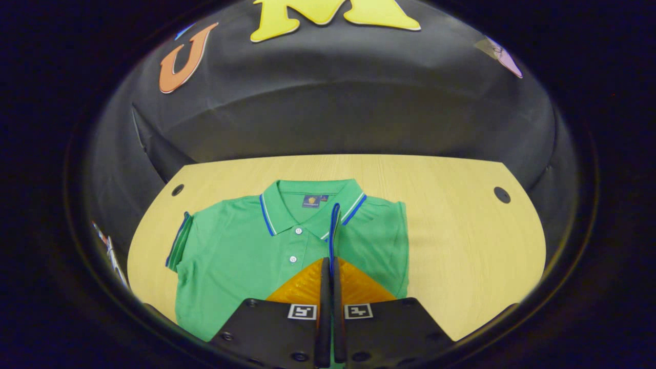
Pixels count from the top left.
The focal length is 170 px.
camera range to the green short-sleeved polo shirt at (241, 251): 7.8 in
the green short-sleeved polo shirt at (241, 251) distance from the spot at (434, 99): 18.0 in
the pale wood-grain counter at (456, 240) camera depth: 7.0 in
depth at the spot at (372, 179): 12.0 in
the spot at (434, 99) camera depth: 9.2 in
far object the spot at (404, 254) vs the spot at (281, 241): the spot at (281, 241)
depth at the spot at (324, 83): 9.8 in
